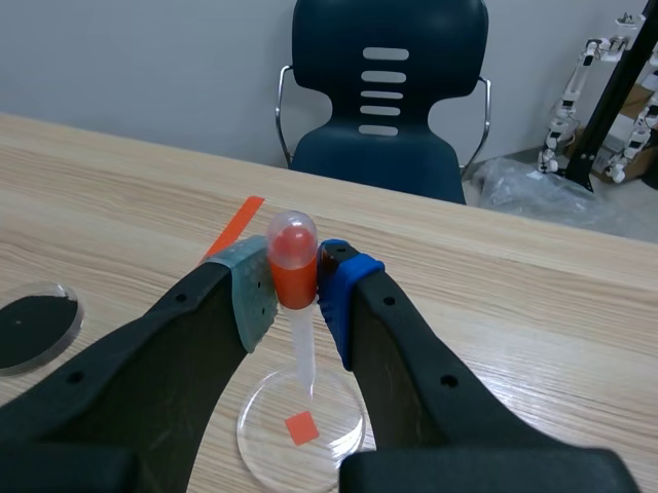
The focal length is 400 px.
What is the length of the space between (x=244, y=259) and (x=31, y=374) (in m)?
0.330

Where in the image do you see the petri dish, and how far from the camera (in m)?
(258, 432), 0.288 m

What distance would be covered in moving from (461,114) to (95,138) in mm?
1148

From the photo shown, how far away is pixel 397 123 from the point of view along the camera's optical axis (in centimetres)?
109.2

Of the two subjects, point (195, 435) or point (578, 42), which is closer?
point (195, 435)

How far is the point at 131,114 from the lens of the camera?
1015 millimetres

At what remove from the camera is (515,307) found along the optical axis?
0.368 metres

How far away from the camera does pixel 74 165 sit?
514 mm

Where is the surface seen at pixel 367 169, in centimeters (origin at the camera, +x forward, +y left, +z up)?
(101.5, -8.1, 18.8)

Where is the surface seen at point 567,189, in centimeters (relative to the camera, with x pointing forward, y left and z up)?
(141.2, -82.0, 19.5)

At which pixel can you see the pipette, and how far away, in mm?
[293, 256], 99 mm

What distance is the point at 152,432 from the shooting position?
2.70 inches

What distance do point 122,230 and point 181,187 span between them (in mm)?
88

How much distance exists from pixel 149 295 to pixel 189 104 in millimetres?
815

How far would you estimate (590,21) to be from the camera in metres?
1.255

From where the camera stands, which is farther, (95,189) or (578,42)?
(578,42)

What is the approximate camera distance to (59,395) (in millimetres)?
56

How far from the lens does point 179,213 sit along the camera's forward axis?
1.485 feet
